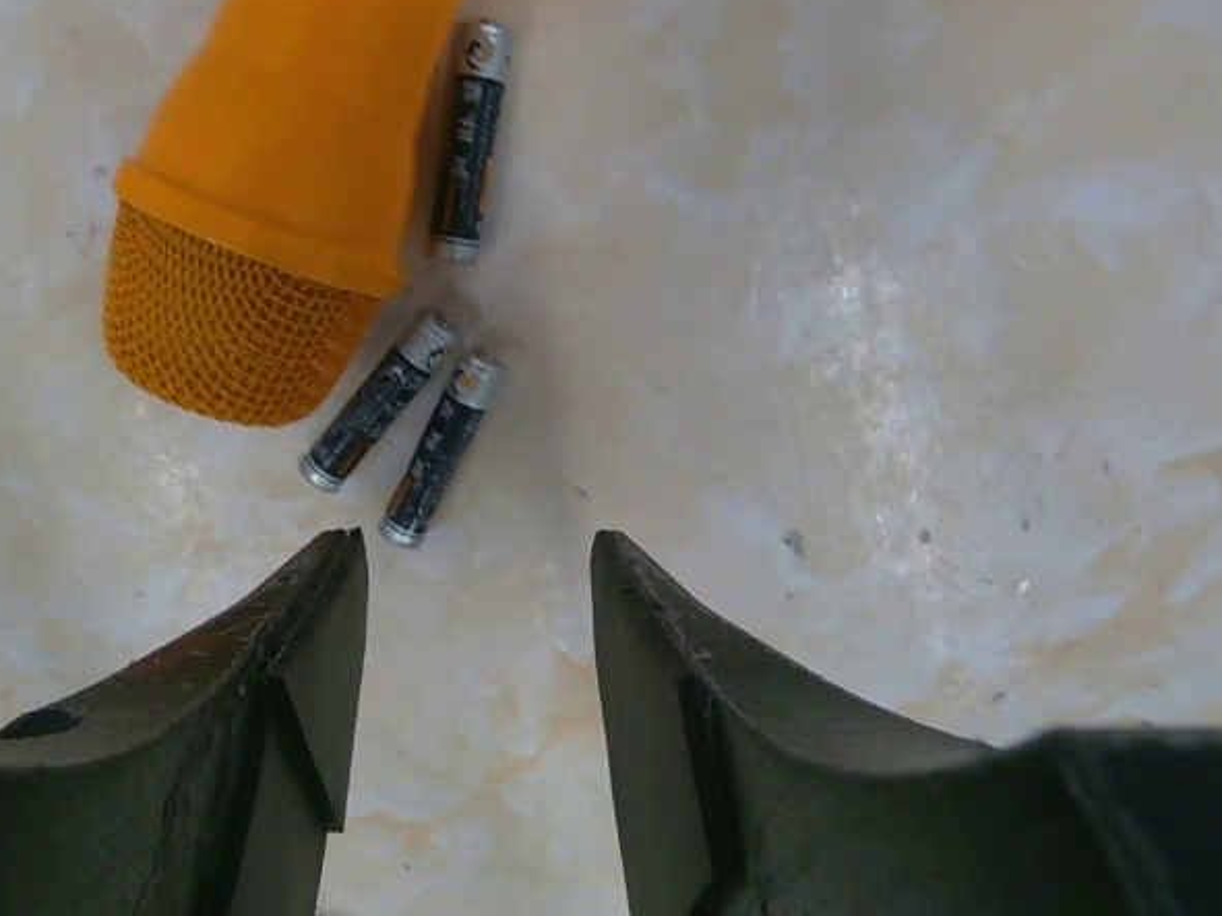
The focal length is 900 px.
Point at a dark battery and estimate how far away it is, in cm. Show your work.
Location: (480, 38)
Edges: (455, 261), (485, 21)
Span in the image = √((485 − 455)² + (261 − 21)²) = 242 px
Actual span ≈ 4.2 cm
Distance = focal length × actual span ÷ span in the image = 900 × 4.2 ÷ 242 = 15.6 cm
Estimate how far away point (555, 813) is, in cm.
20.1
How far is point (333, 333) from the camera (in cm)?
14.8
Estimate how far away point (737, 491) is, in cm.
18.0
